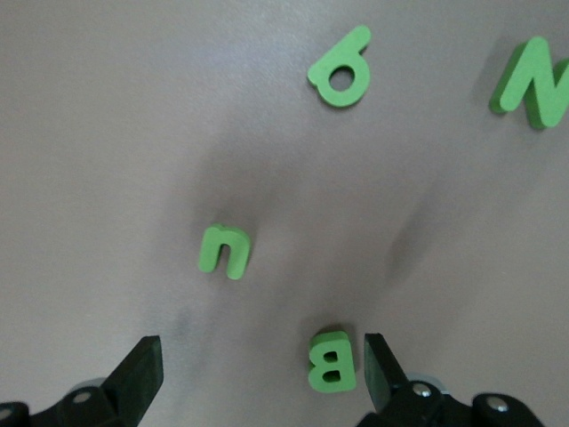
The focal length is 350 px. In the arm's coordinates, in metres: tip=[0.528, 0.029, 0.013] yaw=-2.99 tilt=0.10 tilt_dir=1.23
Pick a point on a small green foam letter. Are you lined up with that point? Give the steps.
Small green foam letter: pixel (344, 55)
Where the gripper would land: (267, 320)
Gap right in the image ~ 0.037 m
Gap up in the image ~ 0.129 m
Image right, in the arm's axes = (cos(yaw), sin(yaw)) = (cos(-2.99), sin(-2.99)) = (-0.989, -0.151)
Image up, in the arm's axes = (-sin(yaw), cos(yaw)) = (0.151, -0.989)
Move = gap right * image right + gap up * image up = 0.037 * (-0.989, -0.151) + 0.129 * (0.151, -0.989) = (-0.017, -0.133) m
Target = tip + move = (0.528, 0.029) + (-0.017, -0.133) = (0.511, -0.104) m
Length of the move = sqrt((-0.017)**2 + (-0.133)**2) = 0.134 m
Lined up (within 0.02 m)? 0.134 >= 0.02, so no
